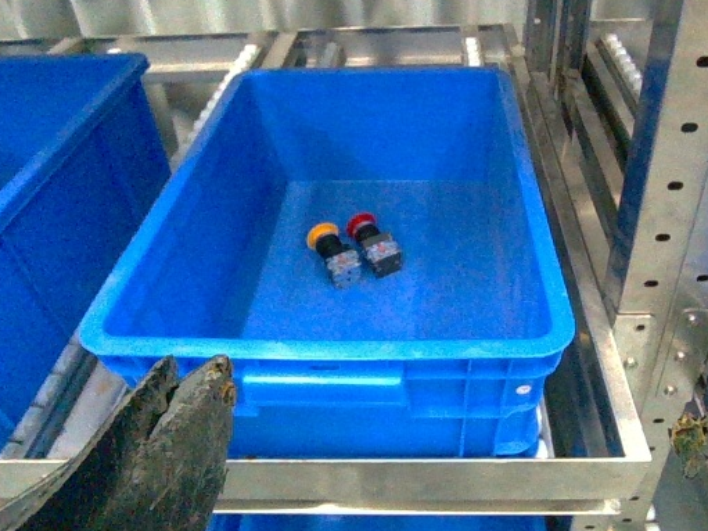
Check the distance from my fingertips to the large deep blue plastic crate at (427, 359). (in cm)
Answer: 25.2 cm.
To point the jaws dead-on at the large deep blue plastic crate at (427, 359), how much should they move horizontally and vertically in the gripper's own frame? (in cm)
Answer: 0.6 cm to the left and 16.4 cm down.
